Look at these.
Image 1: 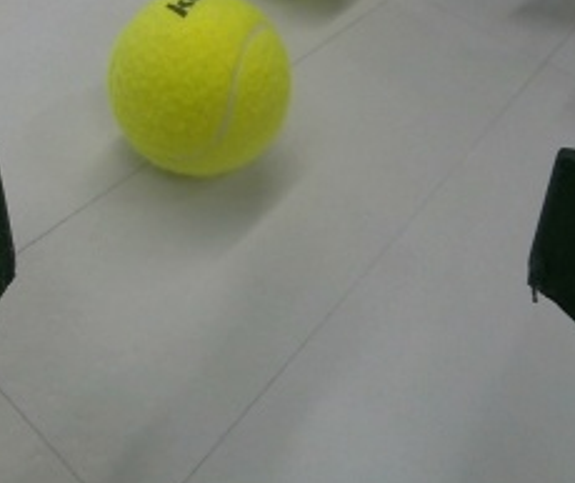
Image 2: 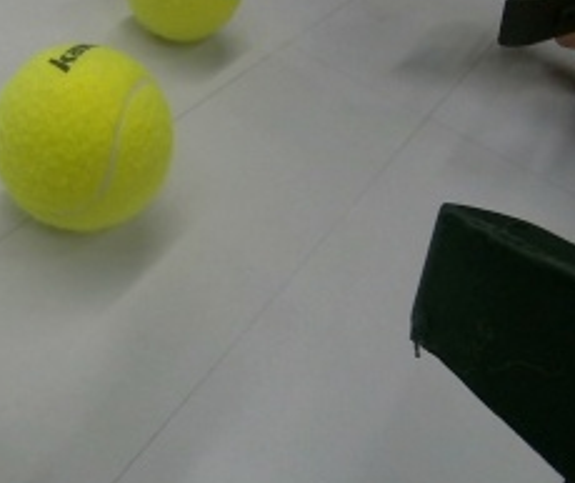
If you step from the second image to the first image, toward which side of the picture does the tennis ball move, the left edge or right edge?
right edge
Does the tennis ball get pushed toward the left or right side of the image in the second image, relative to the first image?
left
